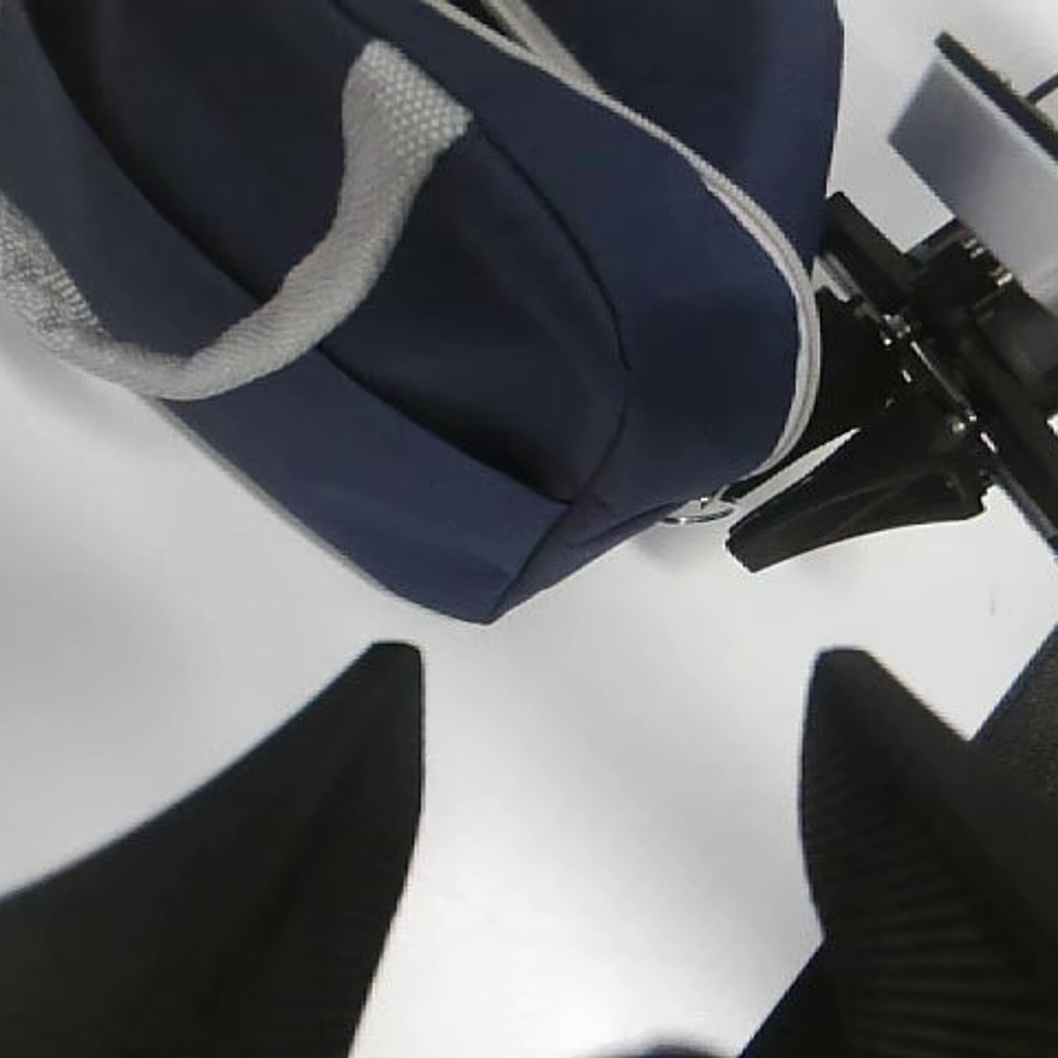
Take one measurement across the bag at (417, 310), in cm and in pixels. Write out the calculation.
Physical span: about 18.3 cm
Endpoints: (18, 310), (814, 310)
Apparent span = 814 - 18 = 796 px
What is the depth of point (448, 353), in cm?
22.5
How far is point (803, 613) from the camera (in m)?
0.381
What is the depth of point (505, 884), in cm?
33.9
